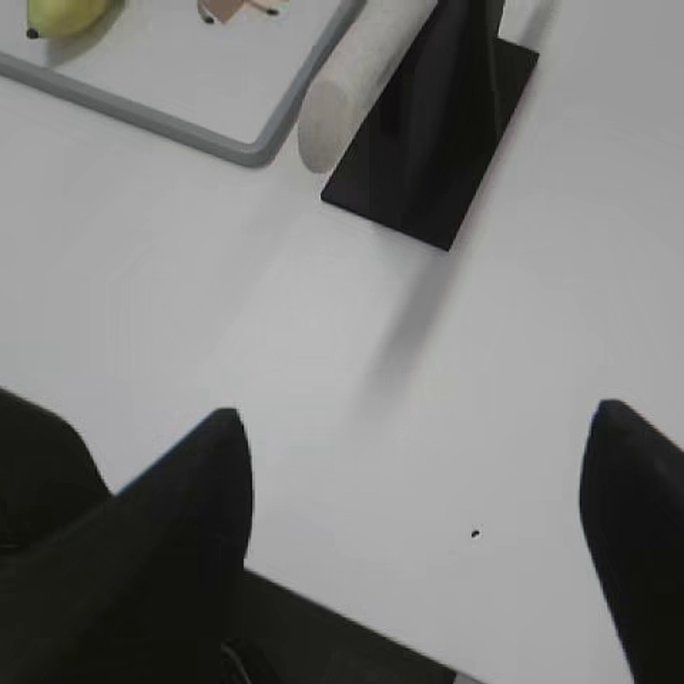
The in-plane displacement between the gripper axis and the paper towel roll amounts to 17 mm left and 48 mm up.
In the gripper's forward direction, the gap from the tips to the paper towel roll measures 151 mm.
